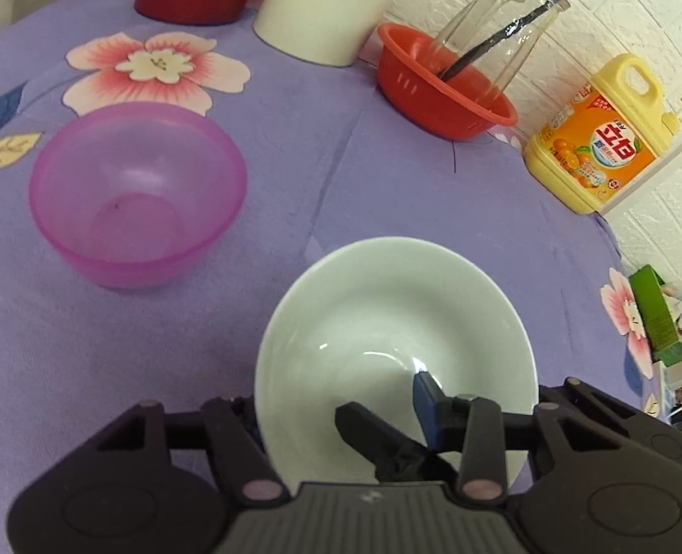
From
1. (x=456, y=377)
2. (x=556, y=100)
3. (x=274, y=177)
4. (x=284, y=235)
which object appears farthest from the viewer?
(x=556, y=100)

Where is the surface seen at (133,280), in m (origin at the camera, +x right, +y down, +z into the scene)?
(-0.080, 0.001, 0.129)

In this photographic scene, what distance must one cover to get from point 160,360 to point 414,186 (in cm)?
22.9

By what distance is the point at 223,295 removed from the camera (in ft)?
0.571

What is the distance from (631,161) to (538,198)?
156mm

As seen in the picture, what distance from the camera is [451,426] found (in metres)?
0.104

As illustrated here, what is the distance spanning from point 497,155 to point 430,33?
0.636 ft

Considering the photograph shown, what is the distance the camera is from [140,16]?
0.277 meters

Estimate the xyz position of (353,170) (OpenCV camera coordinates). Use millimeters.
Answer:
(8, -78, 268)

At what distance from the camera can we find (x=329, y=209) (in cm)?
23.6

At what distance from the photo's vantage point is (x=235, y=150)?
0.167 meters

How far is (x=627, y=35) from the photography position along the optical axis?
324 millimetres

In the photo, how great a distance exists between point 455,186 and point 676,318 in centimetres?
68.3

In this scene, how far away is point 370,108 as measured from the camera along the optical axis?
33.4 cm

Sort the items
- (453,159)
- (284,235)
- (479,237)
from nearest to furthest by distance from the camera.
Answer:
(284,235), (479,237), (453,159)

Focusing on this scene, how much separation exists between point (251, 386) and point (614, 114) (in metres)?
0.486

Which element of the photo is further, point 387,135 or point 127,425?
point 387,135

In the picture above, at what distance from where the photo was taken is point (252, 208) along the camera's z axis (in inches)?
8.21

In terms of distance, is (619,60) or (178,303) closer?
(178,303)

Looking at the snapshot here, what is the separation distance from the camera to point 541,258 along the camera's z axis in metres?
0.333

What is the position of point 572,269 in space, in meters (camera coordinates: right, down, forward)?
(0.252, -0.010, 0.356)

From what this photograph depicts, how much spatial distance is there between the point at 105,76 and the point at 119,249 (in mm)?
160
